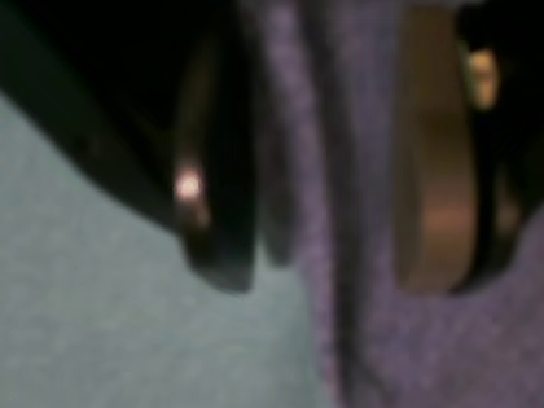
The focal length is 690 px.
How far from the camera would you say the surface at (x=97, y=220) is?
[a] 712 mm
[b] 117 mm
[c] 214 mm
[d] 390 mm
b
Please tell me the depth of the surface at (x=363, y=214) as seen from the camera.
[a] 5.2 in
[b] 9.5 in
a
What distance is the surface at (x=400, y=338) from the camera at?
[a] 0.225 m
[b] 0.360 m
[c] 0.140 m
c
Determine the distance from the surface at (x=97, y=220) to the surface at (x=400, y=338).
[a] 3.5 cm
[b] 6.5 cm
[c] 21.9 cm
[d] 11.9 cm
b
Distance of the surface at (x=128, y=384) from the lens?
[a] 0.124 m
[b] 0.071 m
a
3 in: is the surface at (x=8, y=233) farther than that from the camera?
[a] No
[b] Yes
b
